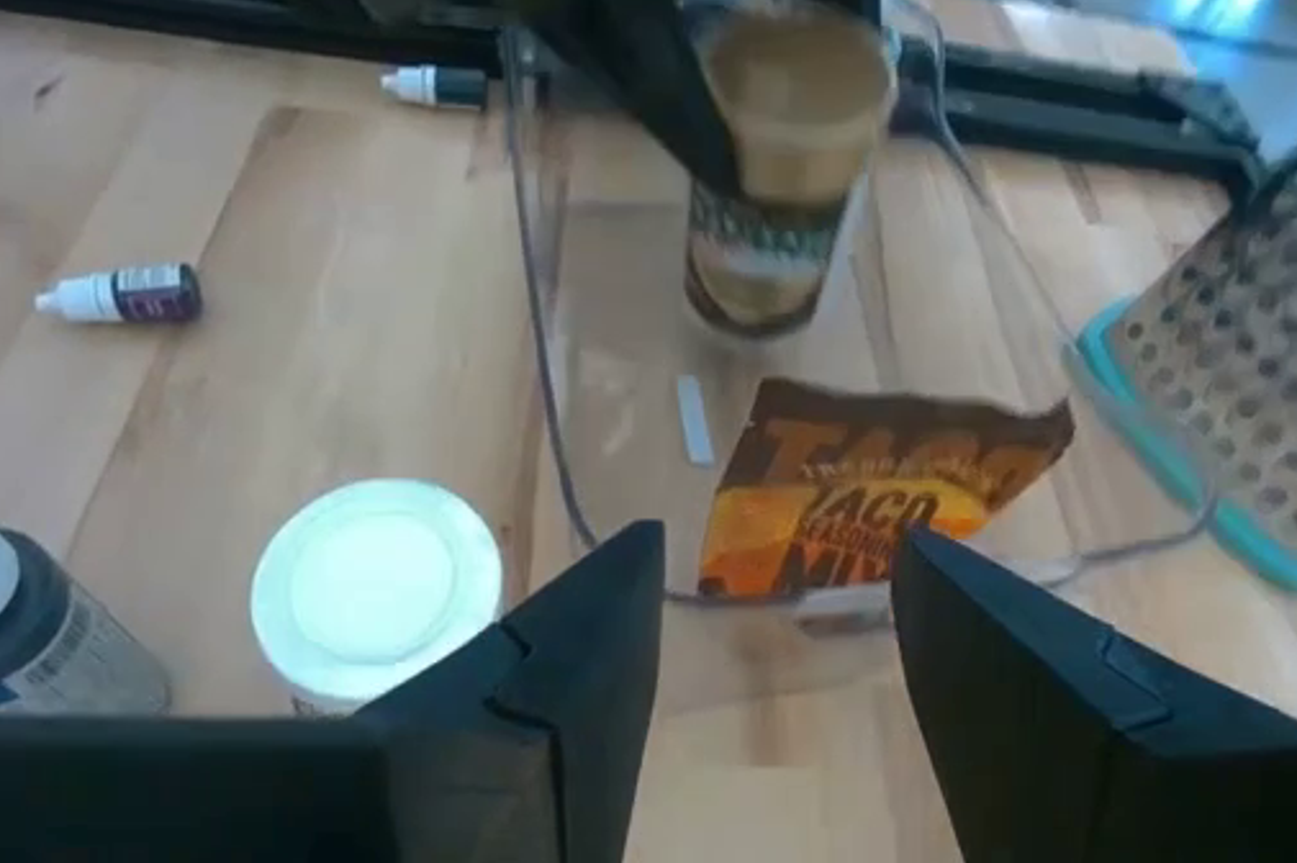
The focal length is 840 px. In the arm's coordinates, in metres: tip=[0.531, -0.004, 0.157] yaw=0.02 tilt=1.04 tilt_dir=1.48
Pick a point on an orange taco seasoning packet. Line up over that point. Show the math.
Orange taco seasoning packet: at (866, 514)
Where the gripper would land: (648, 829)
Error right in the picture: about 0.043 m
Error up in the picture: about 0.059 m
Picture right, in the arm's axes = (cos(yaw), sin(yaw)) = (cos(0.02), sin(0.02)) = (1.000, 0.020)
Picture up, in the arm's axes = (-sin(yaw), cos(yaw)) = (-0.020, 1.000)
Move = error right * picture right + error up * picture up = 0.043 * (1.000, 0.020) + 0.059 * (-0.020, 1.000) = (0.042, 0.060) m
Goal = tip + move = (0.531, -0.004) + (0.042, 0.060) = (0.573, 0.056) m
Distance to move = sqrt(0.042^2 + 0.060^2) = 0.073 m
Lined up before the move (within 0.02 m)? 0.073 >= 0.02, so no
